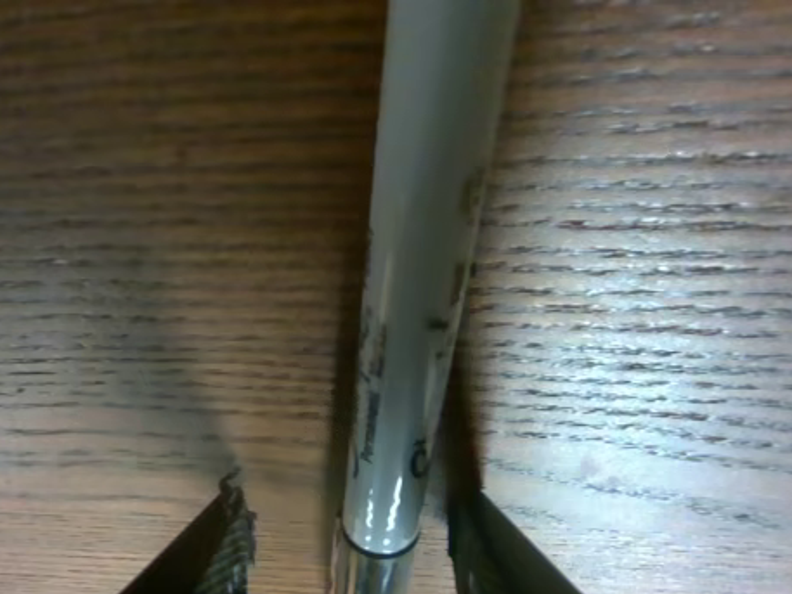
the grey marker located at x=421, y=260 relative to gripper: 8 millimetres right, 50 millimetres up, 13 millimetres back
